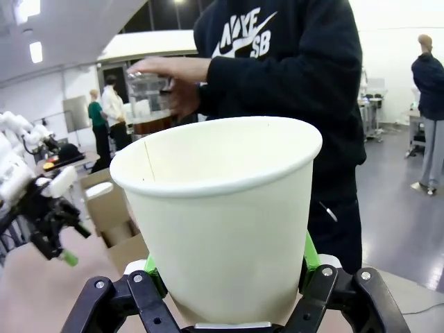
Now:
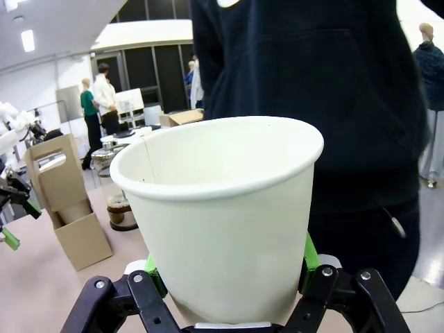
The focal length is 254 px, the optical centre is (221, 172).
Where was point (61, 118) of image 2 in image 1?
[68, 128]
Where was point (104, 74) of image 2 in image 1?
[112, 86]
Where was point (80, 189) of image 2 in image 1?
[123, 212]
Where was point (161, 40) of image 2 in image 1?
[166, 51]
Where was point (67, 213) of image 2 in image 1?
[111, 233]
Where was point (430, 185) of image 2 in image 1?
[429, 192]
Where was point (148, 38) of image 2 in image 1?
[153, 49]
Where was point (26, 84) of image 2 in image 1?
[33, 94]
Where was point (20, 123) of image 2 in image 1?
[35, 136]
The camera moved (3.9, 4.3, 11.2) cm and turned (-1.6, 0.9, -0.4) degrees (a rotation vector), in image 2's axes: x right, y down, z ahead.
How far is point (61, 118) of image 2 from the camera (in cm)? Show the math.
In image 1: (68, 128)
Lens distortion: too large to triangulate
Depth: about 510.6 cm
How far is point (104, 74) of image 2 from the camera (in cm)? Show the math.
In image 1: (112, 86)
Lens distortion: too large to triangulate
Depth: about 375.8 cm
